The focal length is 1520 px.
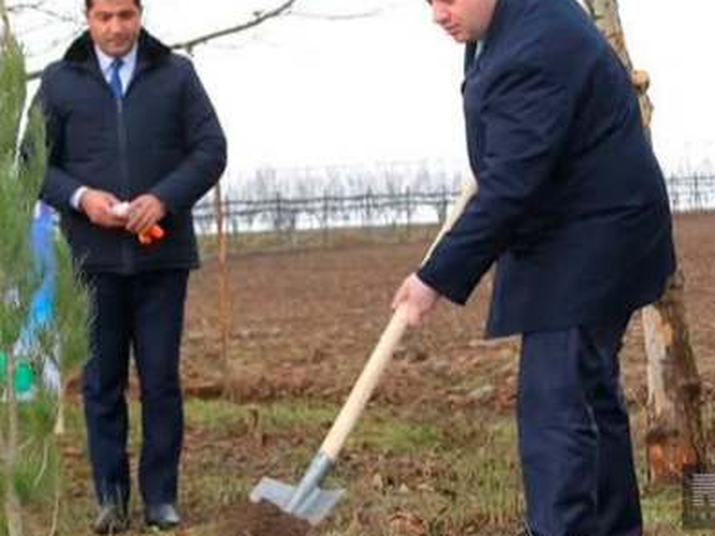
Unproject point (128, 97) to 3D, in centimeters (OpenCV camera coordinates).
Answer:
(-83, -62, 547)

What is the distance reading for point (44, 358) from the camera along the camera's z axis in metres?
3.16

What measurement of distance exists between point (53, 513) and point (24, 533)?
8 cm

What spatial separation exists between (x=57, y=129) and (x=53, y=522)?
8.45 feet

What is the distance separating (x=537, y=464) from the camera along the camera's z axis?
4.11m

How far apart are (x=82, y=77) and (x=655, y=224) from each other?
2300 millimetres

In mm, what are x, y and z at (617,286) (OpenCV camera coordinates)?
(683, 49, 4099)

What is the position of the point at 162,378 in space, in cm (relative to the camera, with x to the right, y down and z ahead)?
(-70, 40, 542)

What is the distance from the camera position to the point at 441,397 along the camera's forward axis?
920 cm

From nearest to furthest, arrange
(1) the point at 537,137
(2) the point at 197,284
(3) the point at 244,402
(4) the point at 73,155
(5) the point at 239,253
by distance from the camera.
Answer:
(1) the point at 537,137 → (4) the point at 73,155 → (3) the point at 244,402 → (2) the point at 197,284 → (5) the point at 239,253

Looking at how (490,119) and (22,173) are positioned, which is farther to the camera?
(490,119)

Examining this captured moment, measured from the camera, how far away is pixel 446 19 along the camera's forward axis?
164 inches

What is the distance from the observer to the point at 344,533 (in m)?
5.16

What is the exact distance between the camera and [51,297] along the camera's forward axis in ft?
10.3

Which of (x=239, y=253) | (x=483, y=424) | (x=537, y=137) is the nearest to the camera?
(x=537, y=137)

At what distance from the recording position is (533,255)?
164 inches

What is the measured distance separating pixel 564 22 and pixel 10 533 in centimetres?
200

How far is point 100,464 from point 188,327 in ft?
41.8

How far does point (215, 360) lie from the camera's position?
13.1 meters

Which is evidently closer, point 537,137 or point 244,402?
point 537,137

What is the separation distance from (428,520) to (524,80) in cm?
176

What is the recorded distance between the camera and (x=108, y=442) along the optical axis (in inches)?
214

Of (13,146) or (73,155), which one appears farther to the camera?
(73,155)
